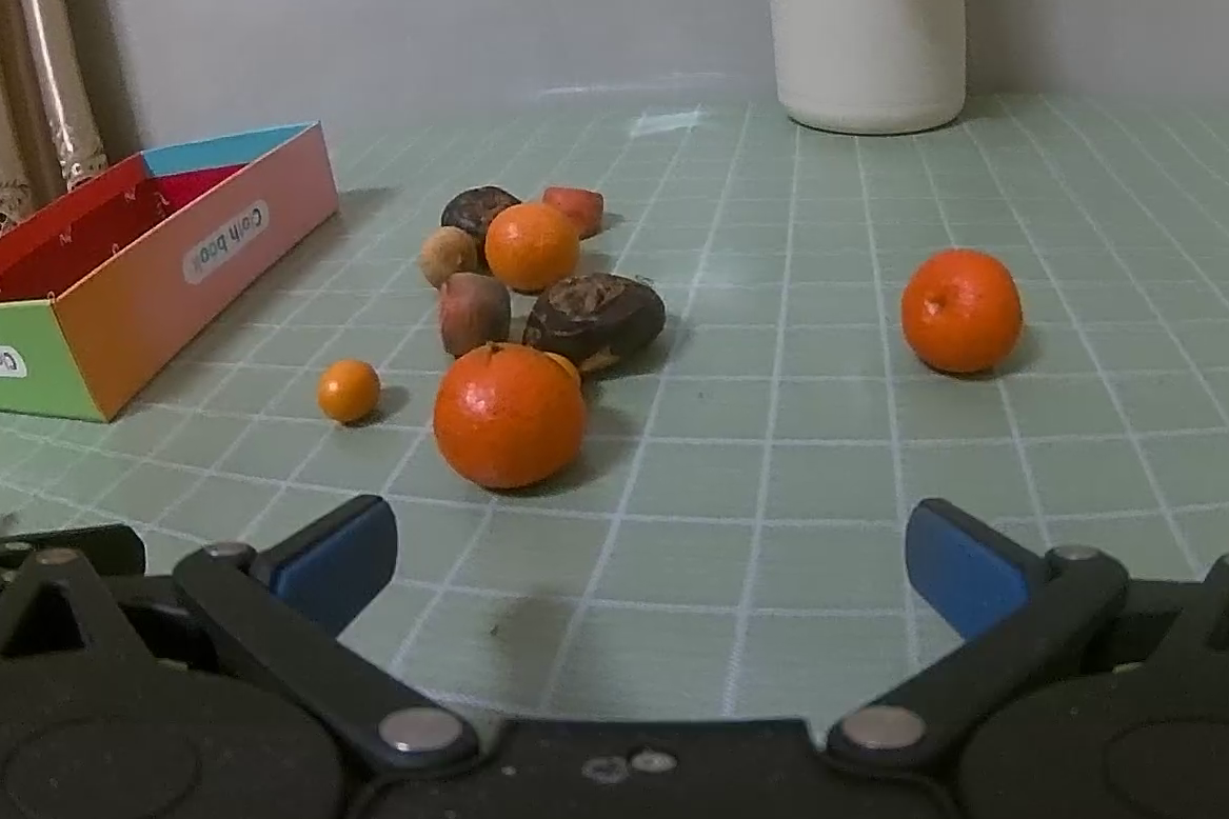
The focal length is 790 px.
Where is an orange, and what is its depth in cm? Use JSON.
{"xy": [964, 319], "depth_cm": 22.3}
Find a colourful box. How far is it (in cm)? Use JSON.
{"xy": [62, 319], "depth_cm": 24.3}
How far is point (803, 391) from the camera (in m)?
0.244
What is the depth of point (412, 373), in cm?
28.1
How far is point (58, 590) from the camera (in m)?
0.068
